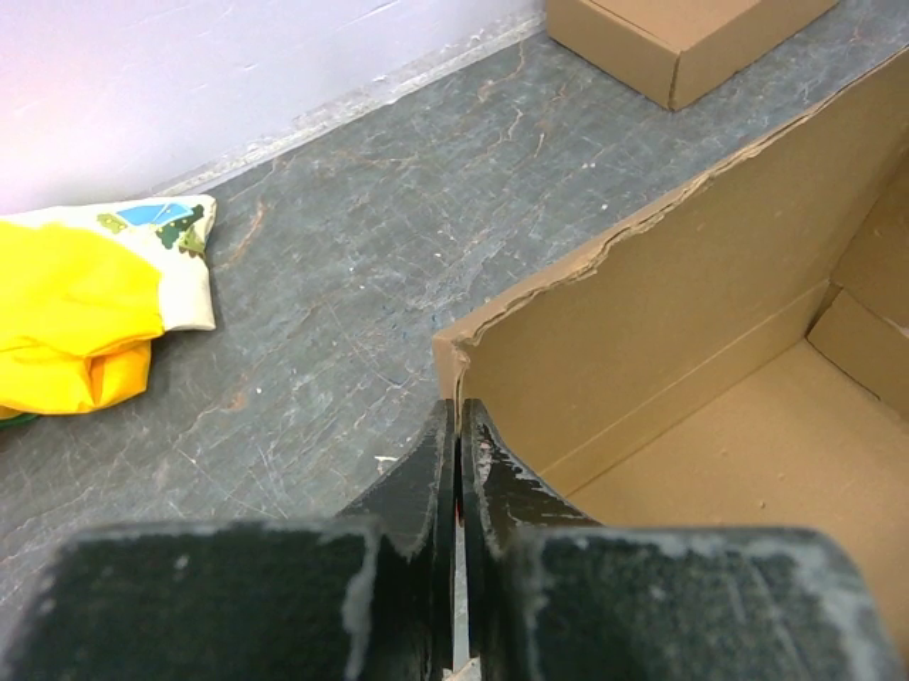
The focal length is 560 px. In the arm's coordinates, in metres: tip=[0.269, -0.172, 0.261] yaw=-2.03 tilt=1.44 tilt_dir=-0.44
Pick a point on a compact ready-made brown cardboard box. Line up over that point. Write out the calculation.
Compact ready-made brown cardboard box: at (702, 369)
Where the gripper would land: (518, 569)
Gap right in the image ≈ 0.120 m
Gap up in the image ≈ 0.096 m
Image right, in the arm's axes = (cos(yaw), sin(yaw)) = (cos(-2.03), sin(-2.03)) = (-0.443, -0.896)
Image up, in the arm's axes = (-sin(yaw), cos(yaw)) = (0.896, -0.443)
Move = gap right * image right + gap up * image up = 0.120 * (-0.443, -0.896) + 0.096 * (0.896, -0.443) = (0.033, -0.150) m
Goal = tip + move = (0.269, -0.172) + (0.033, -0.150) = (0.302, -0.322) m
Distance to move = sqrt(0.033^2 + (-0.150)^2) = 0.154 m
Lined up before moving (within 0.02 m)? 0.154 >= 0.02, so no
